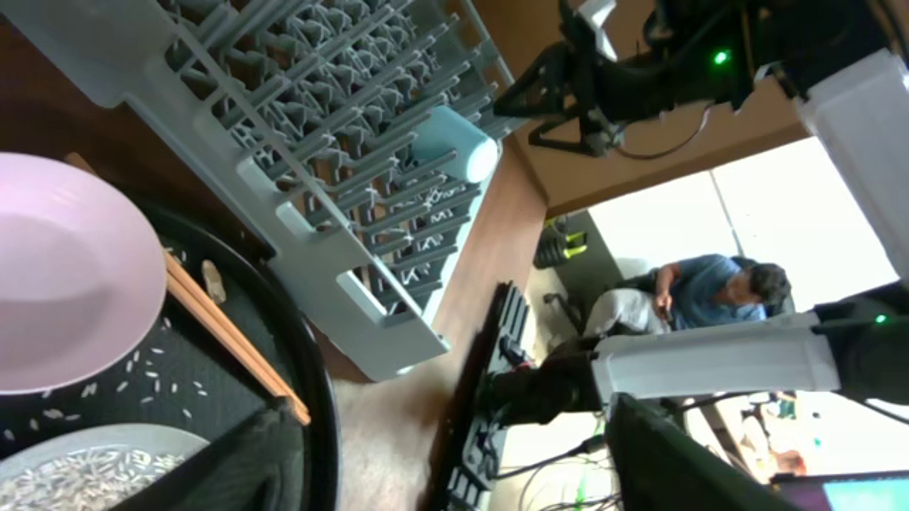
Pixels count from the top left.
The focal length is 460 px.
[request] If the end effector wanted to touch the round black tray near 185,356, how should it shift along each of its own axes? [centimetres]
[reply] left: 18.5 cm / down: 12.7 cm / forward: 18.0 cm
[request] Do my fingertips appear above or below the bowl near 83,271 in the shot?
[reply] below
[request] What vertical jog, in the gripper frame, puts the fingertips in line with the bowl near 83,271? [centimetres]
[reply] down: 5.6 cm
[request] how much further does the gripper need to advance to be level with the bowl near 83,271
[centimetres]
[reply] 17.0 cm
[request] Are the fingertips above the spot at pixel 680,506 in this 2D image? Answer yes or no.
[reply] yes
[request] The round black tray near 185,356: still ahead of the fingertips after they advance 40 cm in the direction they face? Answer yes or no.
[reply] no
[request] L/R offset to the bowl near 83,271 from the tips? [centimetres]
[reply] left: 22.3 cm
